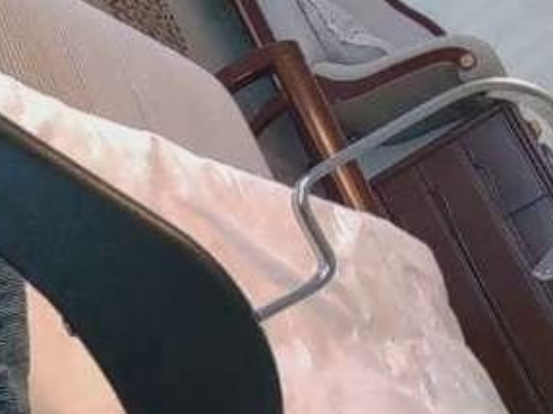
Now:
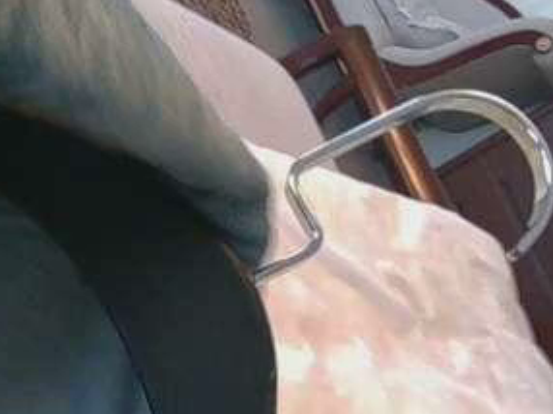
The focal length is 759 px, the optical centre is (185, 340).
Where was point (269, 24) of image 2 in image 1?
[205, 39]
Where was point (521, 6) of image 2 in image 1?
[444, 24]
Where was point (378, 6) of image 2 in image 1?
[309, 23]
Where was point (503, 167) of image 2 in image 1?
[432, 178]
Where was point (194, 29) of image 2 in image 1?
[131, 43]
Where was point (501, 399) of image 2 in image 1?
[436, 398]
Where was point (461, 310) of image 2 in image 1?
[395, 313]
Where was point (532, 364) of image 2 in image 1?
[464, 365]
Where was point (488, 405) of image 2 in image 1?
[423, 404]
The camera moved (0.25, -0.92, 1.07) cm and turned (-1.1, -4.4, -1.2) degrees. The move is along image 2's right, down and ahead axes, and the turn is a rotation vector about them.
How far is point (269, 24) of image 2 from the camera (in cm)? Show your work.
In image 1: (205, 39)
Lens distortion: small
Corrected for the turn = (205, 39) rotated by (1.1, 4.4, 1.2) degrees = (271, 21)
Disparity in y = 21 − 24 = -3 px, too small to triangulate
Depth by eye ≈ 297.0 cm
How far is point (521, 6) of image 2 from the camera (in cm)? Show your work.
In image 1: (444, 24)
Lens distortion: small
Corrected for the turn = (444, 24) rotated by (1.1, 4.4, 1.2) degrees = (521, 3)
Disparity in y = 3 − 6 = -3 px, too small to triangulate
Depth by eye ≈ 307.5 cm
